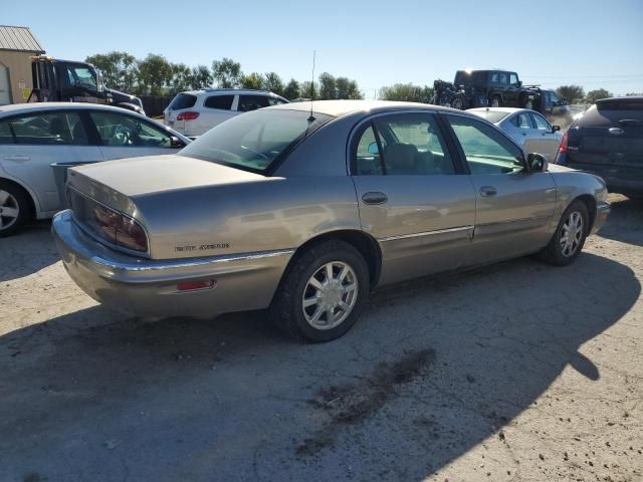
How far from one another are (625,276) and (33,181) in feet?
20.6

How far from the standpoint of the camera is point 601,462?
2.61 metres

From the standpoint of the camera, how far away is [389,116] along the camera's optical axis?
3924 mm

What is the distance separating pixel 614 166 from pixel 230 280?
655cm

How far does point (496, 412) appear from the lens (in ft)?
9.65

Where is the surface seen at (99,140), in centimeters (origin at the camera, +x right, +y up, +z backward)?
(-262, 119, -632)

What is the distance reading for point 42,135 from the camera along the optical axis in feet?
19.8

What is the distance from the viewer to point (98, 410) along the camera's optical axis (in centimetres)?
282

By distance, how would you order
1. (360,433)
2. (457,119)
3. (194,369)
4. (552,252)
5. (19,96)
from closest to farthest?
(360,433)
(194,369)
(457,119)
(552,252)
(19,96)

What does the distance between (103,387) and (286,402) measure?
105 cm

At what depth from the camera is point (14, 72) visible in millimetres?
30812

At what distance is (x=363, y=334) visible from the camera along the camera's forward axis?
3816 mm

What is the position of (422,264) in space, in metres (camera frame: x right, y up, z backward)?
(0.77, -0.18, -4.10)

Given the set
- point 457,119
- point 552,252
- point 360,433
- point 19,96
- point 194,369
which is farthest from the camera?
point 19,96

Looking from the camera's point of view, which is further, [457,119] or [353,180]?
[457,119]

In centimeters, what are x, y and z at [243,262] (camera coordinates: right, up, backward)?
(-45, -13, -311)

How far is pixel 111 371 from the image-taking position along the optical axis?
322cm

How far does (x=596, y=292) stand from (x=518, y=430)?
8.40ft

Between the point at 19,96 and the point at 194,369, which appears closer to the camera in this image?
the point at 194,369

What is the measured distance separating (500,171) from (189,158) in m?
2.60

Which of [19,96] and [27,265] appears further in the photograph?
[19,96]

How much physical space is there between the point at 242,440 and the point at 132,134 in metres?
5.00

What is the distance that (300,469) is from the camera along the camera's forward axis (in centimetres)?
244
